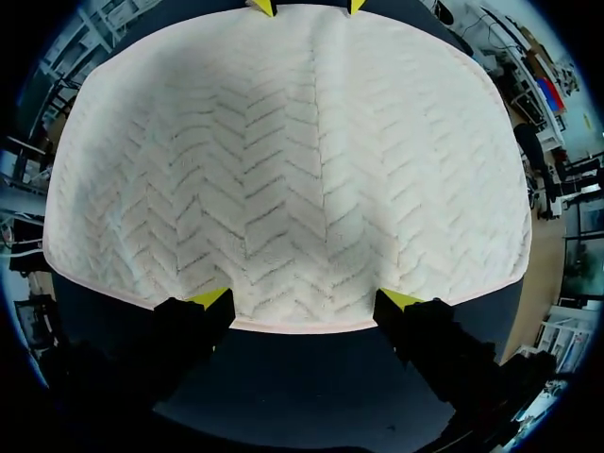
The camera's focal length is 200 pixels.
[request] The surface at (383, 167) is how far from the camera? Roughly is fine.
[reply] 12 centimeters
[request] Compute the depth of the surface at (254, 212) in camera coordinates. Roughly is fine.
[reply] 12 centimeters
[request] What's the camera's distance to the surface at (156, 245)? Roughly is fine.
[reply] 11 centimeters
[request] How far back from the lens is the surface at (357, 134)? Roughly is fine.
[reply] 12 centimeters
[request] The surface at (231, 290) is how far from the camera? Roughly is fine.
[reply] 11 centimeters
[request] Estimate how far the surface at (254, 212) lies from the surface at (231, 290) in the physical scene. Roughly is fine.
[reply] 5 centimeters
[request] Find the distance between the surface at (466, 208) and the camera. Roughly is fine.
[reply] 12 centimeters
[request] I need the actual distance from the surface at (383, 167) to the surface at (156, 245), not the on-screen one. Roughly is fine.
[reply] 17 centimeters
